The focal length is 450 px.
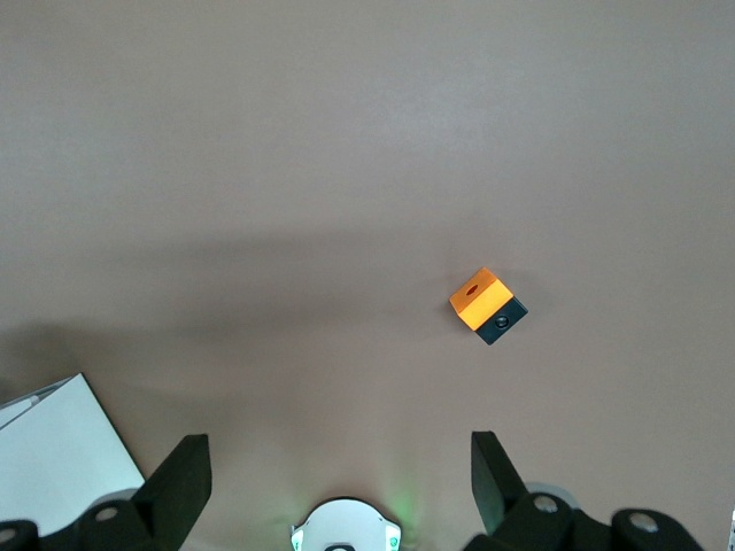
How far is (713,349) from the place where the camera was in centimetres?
68.5

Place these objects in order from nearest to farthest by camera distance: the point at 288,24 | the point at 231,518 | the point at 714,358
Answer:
the point at 288,24, the point at 714,358, the point at 231,518

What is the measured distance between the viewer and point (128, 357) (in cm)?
69.2

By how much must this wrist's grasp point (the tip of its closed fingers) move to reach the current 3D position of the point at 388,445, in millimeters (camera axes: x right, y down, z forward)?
(42, 219, 568)

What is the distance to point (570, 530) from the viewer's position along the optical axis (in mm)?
97

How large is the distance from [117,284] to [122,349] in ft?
0.348

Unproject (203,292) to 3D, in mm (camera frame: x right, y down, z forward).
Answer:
(-249, 22, 665)

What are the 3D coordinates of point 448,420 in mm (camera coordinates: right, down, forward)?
(127, 233, 719)

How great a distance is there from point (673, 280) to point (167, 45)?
78.7cm

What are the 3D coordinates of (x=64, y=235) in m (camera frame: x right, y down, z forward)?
(-0.446, -0.061, 0.643)

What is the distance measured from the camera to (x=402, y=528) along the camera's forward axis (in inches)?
30.54

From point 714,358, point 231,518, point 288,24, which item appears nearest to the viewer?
point 288,24

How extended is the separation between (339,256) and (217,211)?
0.185 meters

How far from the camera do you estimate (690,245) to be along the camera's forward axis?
64.3 centimetres

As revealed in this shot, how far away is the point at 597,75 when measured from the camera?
0.585 m

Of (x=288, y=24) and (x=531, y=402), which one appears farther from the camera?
(x=531, y=402)

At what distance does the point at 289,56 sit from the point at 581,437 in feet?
2.401

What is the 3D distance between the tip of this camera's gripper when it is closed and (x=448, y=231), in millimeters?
508

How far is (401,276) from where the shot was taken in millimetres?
658

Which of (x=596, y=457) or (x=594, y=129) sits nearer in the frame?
(x=594, y=129)

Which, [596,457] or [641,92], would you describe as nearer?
[641,92]

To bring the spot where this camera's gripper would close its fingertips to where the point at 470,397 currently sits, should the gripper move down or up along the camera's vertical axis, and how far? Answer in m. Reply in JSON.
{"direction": "down", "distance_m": 0.133}

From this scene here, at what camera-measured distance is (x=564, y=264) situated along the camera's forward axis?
65.2 centimetres

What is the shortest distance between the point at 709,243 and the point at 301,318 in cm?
61.0

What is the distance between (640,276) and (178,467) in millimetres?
701

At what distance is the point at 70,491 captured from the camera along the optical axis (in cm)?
59.6

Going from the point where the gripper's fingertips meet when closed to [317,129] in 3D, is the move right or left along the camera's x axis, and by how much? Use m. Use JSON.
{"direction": "left", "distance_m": 0.061}
